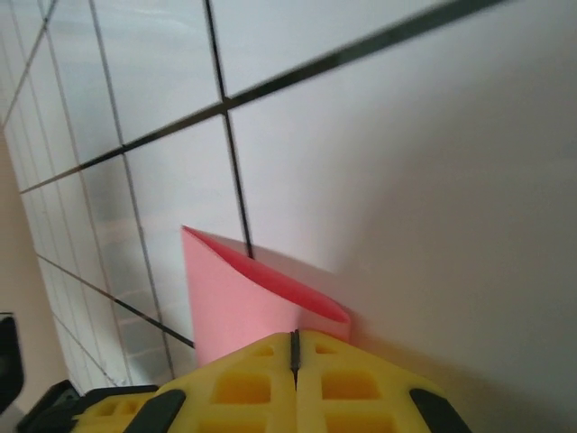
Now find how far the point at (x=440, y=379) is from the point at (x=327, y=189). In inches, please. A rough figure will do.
Approx. 2 in
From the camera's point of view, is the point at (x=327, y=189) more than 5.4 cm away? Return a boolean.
True
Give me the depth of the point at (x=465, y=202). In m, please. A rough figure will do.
Approx. 0.06 m
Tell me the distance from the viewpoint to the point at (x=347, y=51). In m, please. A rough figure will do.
Approx. 0.08 m
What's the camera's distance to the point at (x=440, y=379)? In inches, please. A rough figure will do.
Approx. 3 in
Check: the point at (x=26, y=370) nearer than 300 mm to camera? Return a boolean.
False
